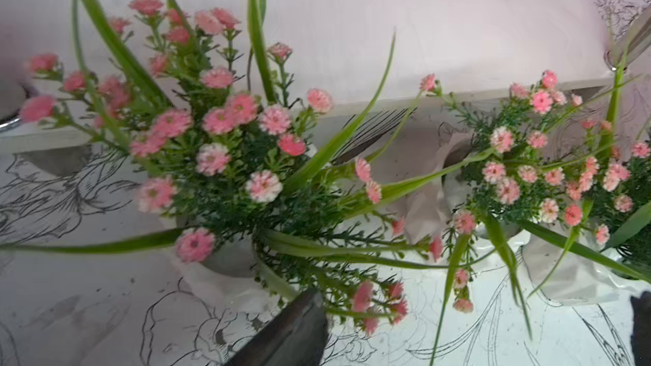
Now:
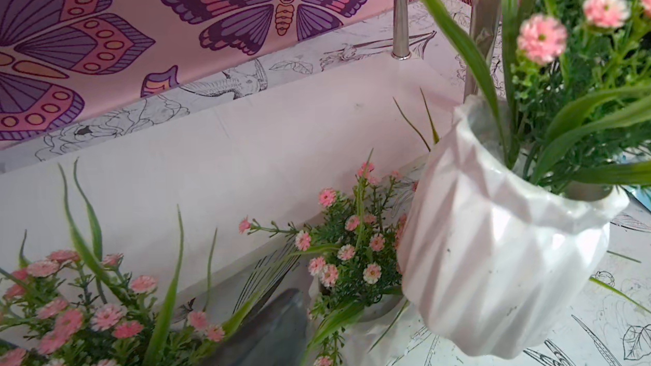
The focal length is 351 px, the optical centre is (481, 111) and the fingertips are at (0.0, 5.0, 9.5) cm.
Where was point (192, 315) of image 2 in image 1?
[358, 162]
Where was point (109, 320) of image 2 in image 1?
[277, 125]
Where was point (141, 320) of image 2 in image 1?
[299, 137]
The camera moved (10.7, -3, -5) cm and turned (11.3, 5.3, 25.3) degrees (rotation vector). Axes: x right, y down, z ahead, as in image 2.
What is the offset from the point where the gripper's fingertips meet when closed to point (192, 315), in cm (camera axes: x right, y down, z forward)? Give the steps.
Same point in image 1: (358, 162)
Lens distortion: small
Without the rotation = (358, 162) rotated by (-11.3, -5.3, -25.3) degrees = (365, 298)
Disparity in x = 365 - 192 = 173 px
Pixels from centre = 365 - 481 = -116 px
Depth = (focal length * move right - pixels from centre * move ahead) / disparity = (351 * 10.7 - (-116) * (-5)) / 173 = (3755.7 - 580) / 173 = 3175.7 / 173 = 18.4 cm
Right of the camera: about -15.2 cm
Down from the camera: about 10.1 cm
From the fingertips = (right, down, depth) - fingertips = (-15.2, 10.1, 18.4) - (0.0, 5.0, 9.5) = (-15.2, 5.1, 8.9) cm
Would the fingertips close on that exact spot? no
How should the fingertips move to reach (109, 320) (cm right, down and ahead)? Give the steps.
Same point in image 1: (277, 125)
Lens distortion: small
Without the rotation = (277, 125) rotated by (-11.3, -5.3, -25.3) degrees = (264, 302)
Disparity in x = 264 - 109 = 155 px
Pixels from centre = 264 - 481 = -217 px
Depth = (focal length * move right - pixels from centre * move ahead) / disparity = (351 * 10.7 - (-217) * (-5)) / 155 = (3755.7 - 1085) / 155 = 2670.7 / 155 = 17.2 cm
Right of the camera: about -18.3 cm
Down from the camera: about 9.6 cm
From the fingertips = (right, down, depth) - fingertips = (-18.3, 9.6, 17.2) - (0.0, 5.0, 9.5) = (-18.3, 4.6, 7.7) cm
Would the fingertips close on that exact spot? no
